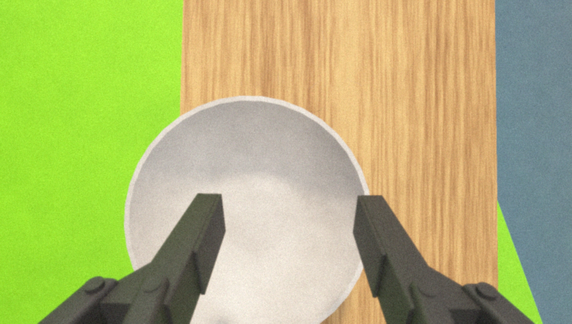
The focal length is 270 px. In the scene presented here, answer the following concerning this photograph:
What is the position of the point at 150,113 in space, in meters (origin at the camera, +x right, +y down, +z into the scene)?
(-0.109, -0.039, 0.218)

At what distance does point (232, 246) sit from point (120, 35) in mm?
191

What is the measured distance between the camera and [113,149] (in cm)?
21.7

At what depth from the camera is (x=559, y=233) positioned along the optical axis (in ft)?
1.81

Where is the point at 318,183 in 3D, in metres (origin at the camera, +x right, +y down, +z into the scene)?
(0.024, 0.016, 0.201)

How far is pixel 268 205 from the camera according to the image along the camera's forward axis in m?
0.21

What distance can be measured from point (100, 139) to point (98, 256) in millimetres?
93

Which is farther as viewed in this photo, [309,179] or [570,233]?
[570,233]

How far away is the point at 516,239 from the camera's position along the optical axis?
67.5 centimetres

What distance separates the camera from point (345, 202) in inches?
7.31

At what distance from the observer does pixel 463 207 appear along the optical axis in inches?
8.28

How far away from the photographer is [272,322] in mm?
176

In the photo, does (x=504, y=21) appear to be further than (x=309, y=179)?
Yes

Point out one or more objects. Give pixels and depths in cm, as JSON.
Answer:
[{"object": "bowl", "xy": [266, 208], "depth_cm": 20.9}]

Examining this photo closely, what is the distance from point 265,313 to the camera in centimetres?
18.2

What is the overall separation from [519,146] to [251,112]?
25.56 inches

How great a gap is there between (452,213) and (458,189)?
19mm
